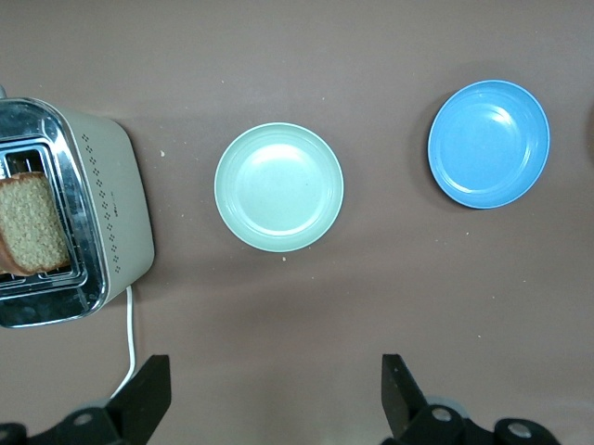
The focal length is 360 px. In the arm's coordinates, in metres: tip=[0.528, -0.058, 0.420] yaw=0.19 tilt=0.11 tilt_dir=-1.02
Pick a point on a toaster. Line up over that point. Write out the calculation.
Toaster: at (83, 152)
Spot straight below the gripper: (283, 214)
Offset right in the image ~ -0.221 m
Offset up in the image ~ 0.101 m
Image right, in the arm's axes = (cos(yaw), sin(yaw)) = (cos(0.19), sin(0.19)) = (0.982, 0.189)
Image up, in the arm's axes = (-sin(yaw), cos(yaw)) = (-0.189, 0.982)
Move = offset right * image right + offset up * image up = -0.221 * (0.982, 0.189) + 0.101 * (-0.189, 0.982) = (-0.236, 0.057) m
Target = tip + move = (0.528, -0.058) + (-0.236, 0.057) = (0.292, -0.001) m
Length of the move = sqrt((-0.236)**2 + 0.057**2) = 0.243 m
Lined up already (within 0.02 m)? 0.243 >= 0.02, so no
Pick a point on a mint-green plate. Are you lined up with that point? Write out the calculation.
Mint-green plate: at (279, 185)
Spot straight below the gripper: (283, 214)
Offset right in the image ~ -0.004 m
Offset up in the image ~ 0.047 m
Image right, in the arm's axes = (cos(yaw), sin(yaw)) = (cos(0.19), sin(0.19)) = (0.982, 0.189)
Image up, in the arm's axes = (-sin(yaw), cos(yaw)) = (-0.189, 0.982)
Move = offset right * image right + offset up * image up = -0.004 * (0.982, 0.189) + 0.047 * (-0.189, 0.982) = (-0.013, 0.045) m
Target = tip + move = (0.528, -0.058) + (-0.013, 0.045) = (0.515, -0.013) m
Length of the move = sqrt((-0.013)**2 + 0.045**2) = 0.047 m
Lined up (within 0.02 m)? 0.047 >= 0.02, so no
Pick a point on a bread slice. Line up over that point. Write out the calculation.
Bread slice: at (33, 249)
Spot straight below the gripper: (283, 214)
Offset right in the image ~ -0.260 m
Offset up in the image ~ 0.001 m
Image right, in the arm's axes = (cos(yaw), sin(yaw)) = (cos(0.19), sin(0.19)) = (0.982, 0.189)
Image up, in the arm's axes = (-sin(yaw), cos(yaw)) = (-0.189, 0.982)
Move = offset right * image right + offset up * image up = -0.260 * (0.982, 0.189) + 0.001 * (-0.189, 0.982) = (-0.256, -0.048) m
Target = tip + move = (0.528, -0.058) + (-0.256, -0.048) = (0.272, -0.106) m
Length of the move = sqrt((-0.256)**2 + (-0.048)**2) = 0.260 m
Lined up already (within 0.02 m)? 0.260 >= 0.02, so no
